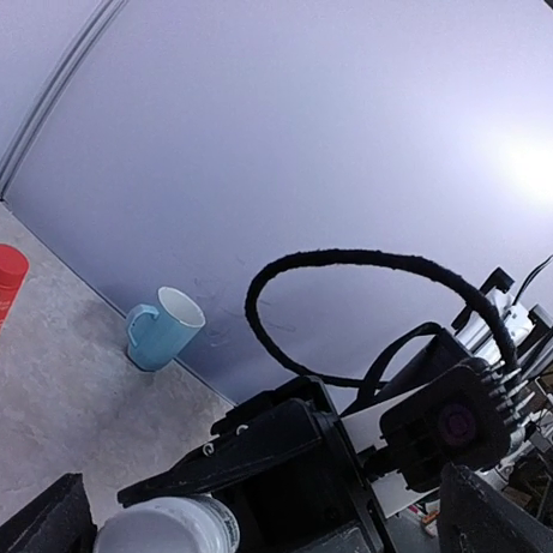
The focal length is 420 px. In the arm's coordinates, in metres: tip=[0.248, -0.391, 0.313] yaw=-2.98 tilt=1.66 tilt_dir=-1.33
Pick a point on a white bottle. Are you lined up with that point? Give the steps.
White bottle: pixel (166, 536)
Where the gripper would land if it went straight down: (217, 536)
Error right in the picture ≈ -0.014 m
Error up in the picture ≈ -0.008 m
Picture right, in the arm's axes = (cos(yaw), sin(yaw)) = (cos(-2.98), sin(-2.98)) = (-0.987, -0.161)
Picture up, in the arm's axes = (-sin(yaw), cos(yaw)) = (0.161, -0.987)
Move = error right * picture right + error up * picture up = -0.014 * (-0.987, -0.161) + (-0.008) * (0.161, -0.987) = (0.013, 0.010) m
Goal = tip + move = (0.248, -0.391) + (0.013, 0.010) = (0.261, -0.381) m
Distance to move = sqrt(0.013^2 + 0.010^2) = 0.016 m
Lined up (within 0.02 m)? 0.016 < 0.02, so yes
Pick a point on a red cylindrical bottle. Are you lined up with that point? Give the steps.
Red cylindrical bottle: pixel (2, 270)
Where the gripper would land if it went straight down: (217, 536)
Error right in the picture ≈ -0.195 m
Error up in the picture ≈ 0.300 m
Picture right, in the arm's axes = (cos(yaw), sin(yaw)) = (cos(-2.98), sin(-2.98)) = (-0.987, -0.161)
Picture up, in the arm's axes = (-sin(yaw), cos(yaw)) = (0.161, -0.987)
Move = error right * picture right + error up * picture up = -0.195 * (-0.987, -0.161) + 0.300 * (0.161, -0.987) = (0.241, -0.265) m
Goal = tip + move = (0.248, -0.391) + (0.241, -0.265) = (0.489, -0.656) m
Distance to move = sqrt(0.241^2 + (-0.265)^2) = 0.358 m
Lined up (within 0.02 m)? 0.358 >= 0.02, so no
